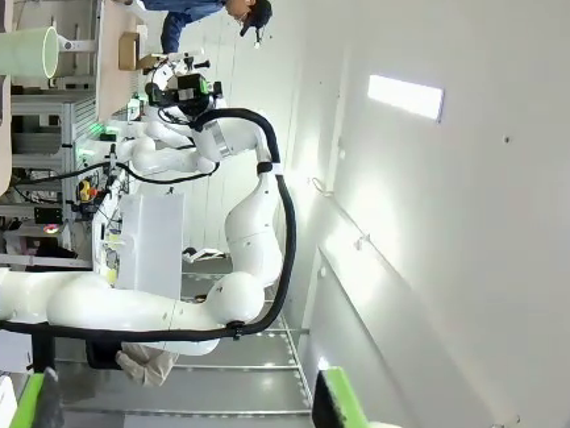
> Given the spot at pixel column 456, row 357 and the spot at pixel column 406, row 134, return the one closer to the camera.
the spot at pixel column 456, row 357
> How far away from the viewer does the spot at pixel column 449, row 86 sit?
7.8 feet
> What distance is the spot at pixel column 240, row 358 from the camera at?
14.5 feet
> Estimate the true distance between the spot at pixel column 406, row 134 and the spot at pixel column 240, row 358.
8.8 feet
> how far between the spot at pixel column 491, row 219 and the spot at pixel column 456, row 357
2.2 feet
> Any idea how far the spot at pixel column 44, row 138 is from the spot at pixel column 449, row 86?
7.5 feet
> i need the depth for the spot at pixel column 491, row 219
6.7 feet
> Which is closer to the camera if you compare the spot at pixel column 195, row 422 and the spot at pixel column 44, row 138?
the spot at pixel column 44, row 138
